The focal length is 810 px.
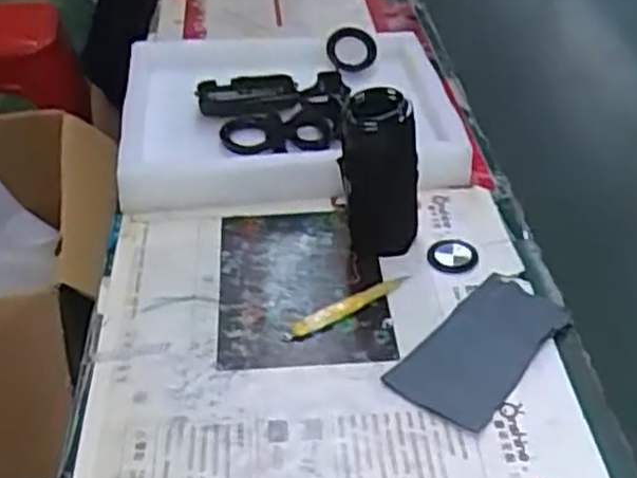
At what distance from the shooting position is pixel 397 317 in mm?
675

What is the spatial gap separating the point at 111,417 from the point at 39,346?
223mm

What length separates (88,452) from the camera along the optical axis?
0.574 metres

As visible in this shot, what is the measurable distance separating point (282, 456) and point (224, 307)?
16.3 cm

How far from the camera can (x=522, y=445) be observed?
1.884ft

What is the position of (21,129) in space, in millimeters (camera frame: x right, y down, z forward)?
(-386, -142, 1055)

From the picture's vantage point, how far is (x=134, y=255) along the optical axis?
2.478ft

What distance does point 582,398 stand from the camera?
2.017ft

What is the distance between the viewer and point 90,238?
1038 millimetres

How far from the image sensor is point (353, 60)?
1.005 meters

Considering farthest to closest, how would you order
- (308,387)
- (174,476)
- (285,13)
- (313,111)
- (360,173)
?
(285,13) → (313,111) → (360,173) → (308,387) → (174,476)

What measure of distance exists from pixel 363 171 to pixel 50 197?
1.717 ft

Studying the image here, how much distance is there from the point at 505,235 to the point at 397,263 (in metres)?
0.109

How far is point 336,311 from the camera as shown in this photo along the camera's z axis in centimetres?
68.2

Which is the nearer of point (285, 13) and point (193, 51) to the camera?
point (193, 51)

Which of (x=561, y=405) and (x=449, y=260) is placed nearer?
(x=561, y=405)

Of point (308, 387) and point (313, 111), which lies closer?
point (308, 387)

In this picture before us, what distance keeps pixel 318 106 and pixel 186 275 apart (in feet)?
0.850

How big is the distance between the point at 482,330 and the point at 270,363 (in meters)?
0.173

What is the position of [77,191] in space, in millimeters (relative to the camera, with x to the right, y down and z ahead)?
(-312, -61, 1051)

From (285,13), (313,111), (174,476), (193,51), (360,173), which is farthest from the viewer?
(285,13)

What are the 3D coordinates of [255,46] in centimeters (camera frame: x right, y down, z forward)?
(-8.1, -24.7, 103.4)

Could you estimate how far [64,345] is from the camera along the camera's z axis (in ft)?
2.584
